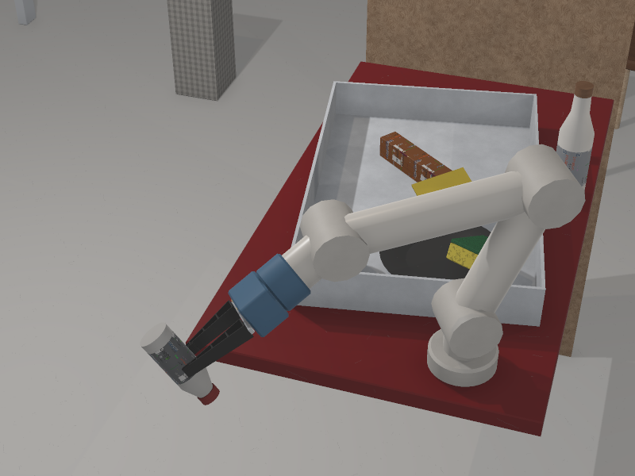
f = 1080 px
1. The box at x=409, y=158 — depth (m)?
Roughly 1.99 m.
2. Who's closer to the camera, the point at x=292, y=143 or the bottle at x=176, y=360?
Should be the bottle at x=176, y=360.
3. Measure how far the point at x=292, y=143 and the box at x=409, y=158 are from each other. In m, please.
Approximately 1.65 m.
